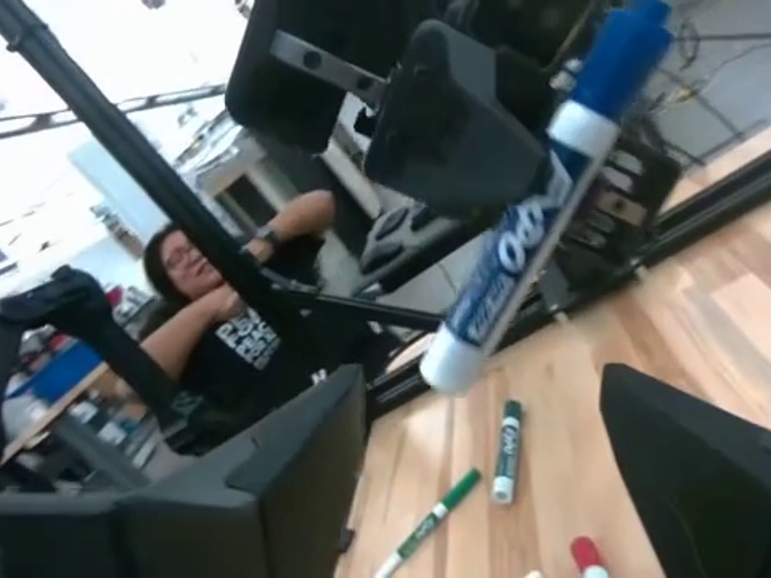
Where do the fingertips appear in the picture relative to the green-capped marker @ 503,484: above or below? above
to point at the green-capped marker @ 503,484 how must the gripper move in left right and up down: right: 2.1 inches and down: 10.4 inches
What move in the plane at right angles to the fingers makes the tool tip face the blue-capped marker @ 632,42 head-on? right: 1.4 inches and up: 2.7 inches
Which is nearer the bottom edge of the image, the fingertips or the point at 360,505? the point at 360,505
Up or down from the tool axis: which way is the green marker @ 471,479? down
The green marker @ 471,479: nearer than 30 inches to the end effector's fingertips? yes
